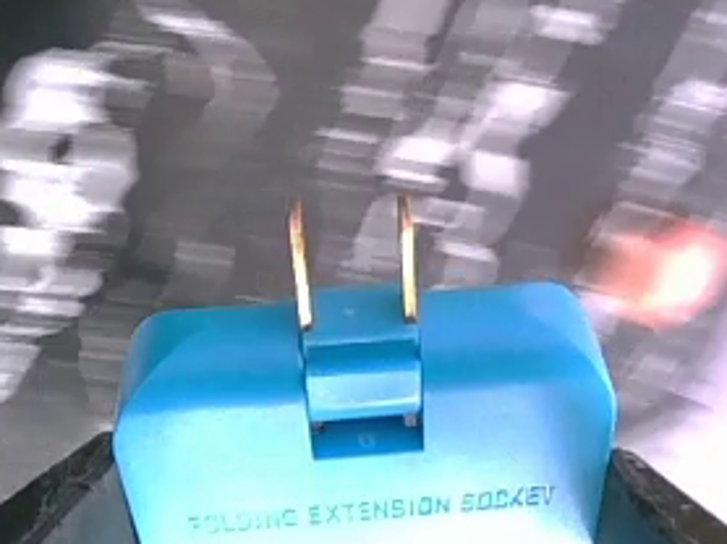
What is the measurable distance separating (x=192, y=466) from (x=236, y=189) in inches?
5.84

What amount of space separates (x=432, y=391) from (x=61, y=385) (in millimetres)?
166

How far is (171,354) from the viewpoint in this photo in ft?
0.41

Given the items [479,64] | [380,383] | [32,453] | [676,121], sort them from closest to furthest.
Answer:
[380,383] → [32,453] → [479,64] → [676,121]

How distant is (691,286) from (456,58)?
0.801 ft

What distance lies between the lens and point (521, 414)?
124 mm

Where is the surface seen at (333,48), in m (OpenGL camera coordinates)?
(-0.007, 0.056, -0.260)

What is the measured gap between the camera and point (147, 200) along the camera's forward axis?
24.6cm

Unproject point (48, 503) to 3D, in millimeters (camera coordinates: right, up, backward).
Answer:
(-34, -25, -108)

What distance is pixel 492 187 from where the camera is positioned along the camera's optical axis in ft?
1.17

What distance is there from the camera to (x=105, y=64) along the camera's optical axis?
0.22 metres

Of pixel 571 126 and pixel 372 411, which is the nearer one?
pixel 372 411

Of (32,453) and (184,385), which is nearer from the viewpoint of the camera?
(184,385)

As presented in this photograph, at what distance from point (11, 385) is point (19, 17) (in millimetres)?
96

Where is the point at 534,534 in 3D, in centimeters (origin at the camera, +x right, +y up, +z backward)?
(2.3, -3.5, -13.5)

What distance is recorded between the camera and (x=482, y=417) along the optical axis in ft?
0.40

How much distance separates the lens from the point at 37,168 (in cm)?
21.9

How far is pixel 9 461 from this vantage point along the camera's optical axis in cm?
26.5

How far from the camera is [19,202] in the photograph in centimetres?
22.1

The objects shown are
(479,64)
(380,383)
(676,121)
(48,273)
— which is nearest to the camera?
(380,383)

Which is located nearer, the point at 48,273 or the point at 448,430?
the point at 448,430

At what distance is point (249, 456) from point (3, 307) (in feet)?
0.43

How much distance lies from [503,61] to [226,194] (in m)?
0.10
